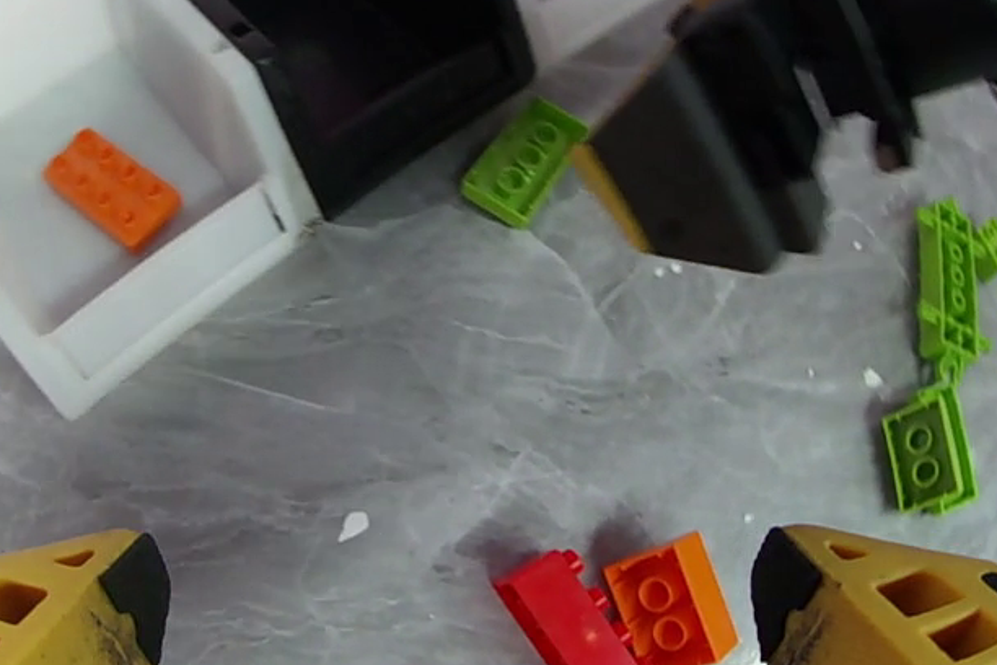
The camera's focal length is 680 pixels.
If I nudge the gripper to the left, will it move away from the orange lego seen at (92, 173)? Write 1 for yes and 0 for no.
0
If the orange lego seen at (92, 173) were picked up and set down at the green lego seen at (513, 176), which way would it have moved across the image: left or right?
right
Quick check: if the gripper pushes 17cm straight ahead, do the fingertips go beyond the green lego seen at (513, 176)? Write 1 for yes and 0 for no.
0
